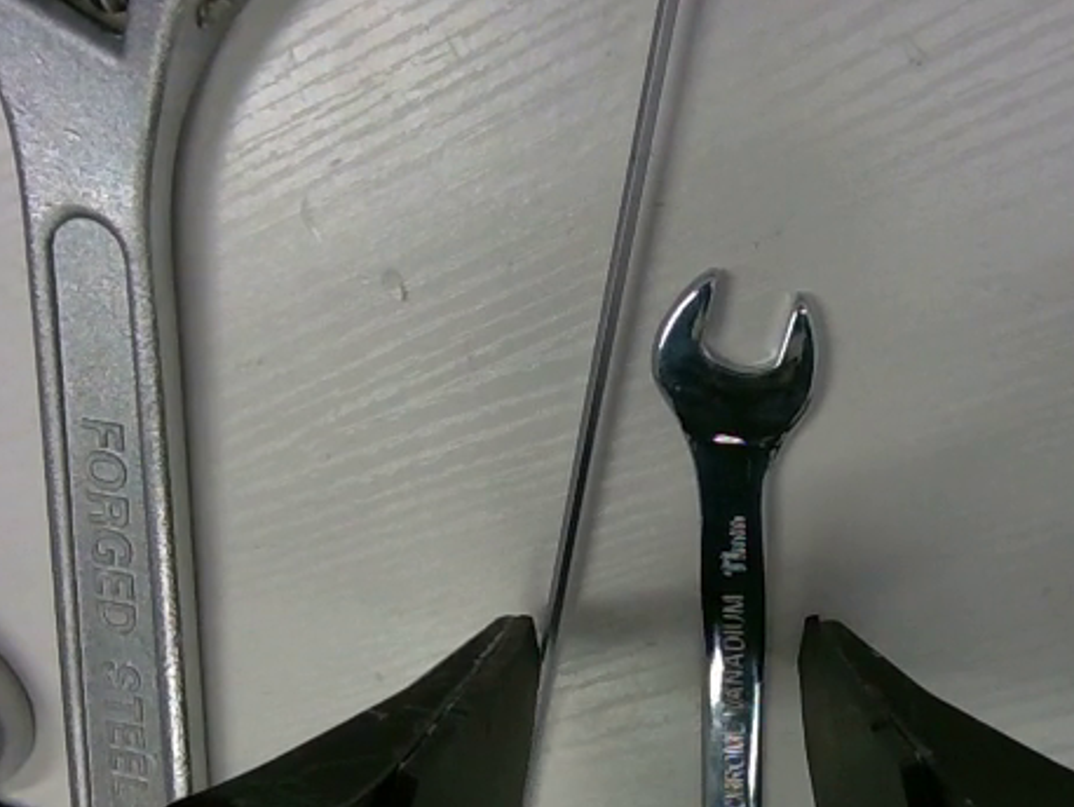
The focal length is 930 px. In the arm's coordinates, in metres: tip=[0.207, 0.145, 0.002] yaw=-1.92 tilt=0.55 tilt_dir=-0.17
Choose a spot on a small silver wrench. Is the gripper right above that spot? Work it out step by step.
Small silver wrench: at (725, 634)
Spot straight below the gripper: (666, 636)
Error right in the picture ≈ 0.010 m
Error up in the picture ≈ 0.002 m
Picture right, in the arm's axes = (cos(yaw), sin(yaw)) = (cos(-1.92), sin(-1.92)) = (-0.342, -0.940)
Picture up, in the arm's axes = (-sin(yaw), cos(yaw)) = (0.940, -0.342)
Move = error right × picture right + error up × picture up = 0.010 × (-0.342, -0.940) + 0.002 × (0.940, -0.342) = (-0.002, -0.010) m
New position = tip + move = (0.207, 0.145) + (-0.002, -0.010) = (0.205, 0.135) m
Distance to move = √((-0.002)² + (-0.010)²) = 0.010 m
Lined up (within 0.02 m)? 0.010 < 0.02, so yes
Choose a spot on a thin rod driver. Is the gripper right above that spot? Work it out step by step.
Thin rod driver: at (622, 261)
Spot straight below the gripper: (666, 636)
Error right in the picture ≈ -0.004 m
Error up in the picture ≈ 0.059 m
Picture right, in the arm's axes = (cos(yaw), sin(yaw)) = (cos(-1.92), sin(-1.92)) = (-0.342, -0.940)
Picture up, in the arm's axes = (-sin(yaw), cos(yaw)) = (0.940, -0.342)
Move = error right × picture right + error up × picture up = -0.004 × (-0.342, -0.940) + 0.059 × (0.940, -0.342) = (0.057, -0.016) m
New position = tip + move = (0.207, 0.145) + (0.057, -0.016) = (0.264, 0.129) m
Distance to move = √(0.057² + (-0.016)²) = 0.059 m
Lined up (within 0.02 m)? 0.059 ≥ 0.02, so no
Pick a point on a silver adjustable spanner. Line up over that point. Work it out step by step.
Silver adjustable spanner: at (113, 446)
Spot straight below the gripper: (666, 636)
Error right in the picture ≈ -0.086 m
Error up in the picture ≈ 0.032 m
Picture right, in the arm's axes = (cos(yaw), sin(yaw)) = (cos(-1.92), sin(-1.92)) = (-0.342, -0.940)
Picture up, in the arm's axes = (-sin(yaw), cos(yaw)) = (0.940, -0.342)
Move = error right × picture right + error up × picture up = -0.086 × (-0.342, -0.940) + 0.032 × (0.940, -0.342) = (0.059, 0.070) m
New position = tip + move = (0.207, 0.145) + (0.059, 0.070) = (0.266, 0.215) m
Distance to move = √(0.059² + 0.070²) = 0.092 m
Lined up before moving (within 0.02 m)? 0.092 ≥ 0.02, so no
